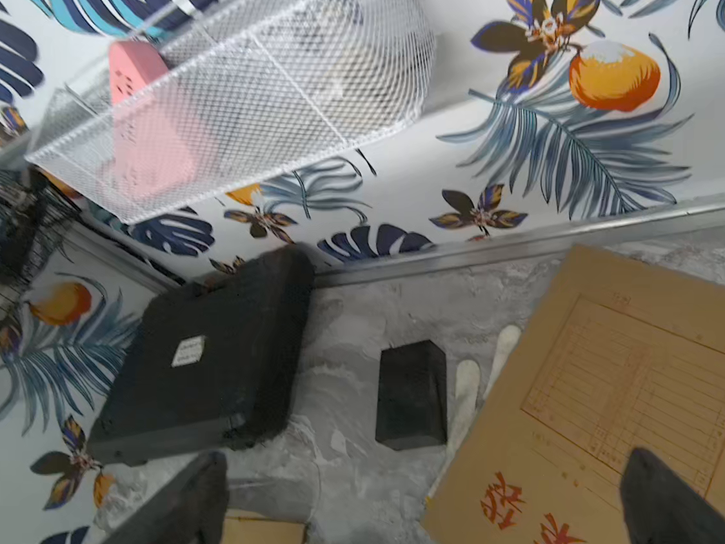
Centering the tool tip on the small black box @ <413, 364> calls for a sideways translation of 19 millimeters to the left.
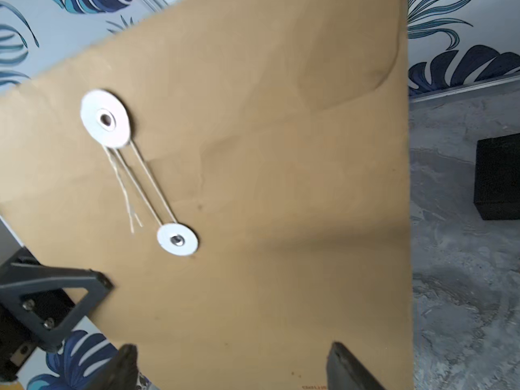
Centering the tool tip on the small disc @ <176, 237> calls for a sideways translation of 34 millimeters to the left.
